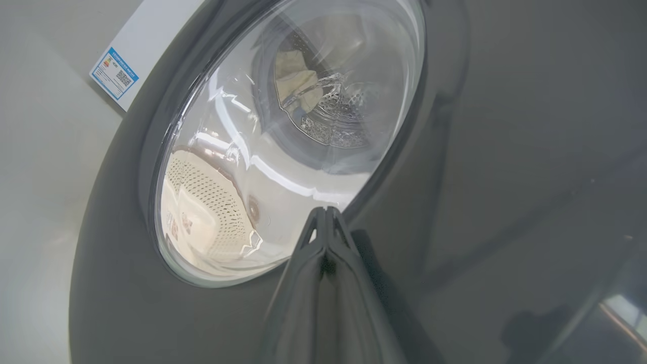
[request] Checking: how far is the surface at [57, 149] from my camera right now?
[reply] 16.5 inches
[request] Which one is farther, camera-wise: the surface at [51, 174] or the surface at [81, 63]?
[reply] The surface at [81, 63]
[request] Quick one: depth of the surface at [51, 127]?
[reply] 16.5 inches
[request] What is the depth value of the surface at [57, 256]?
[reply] 15.1 inches
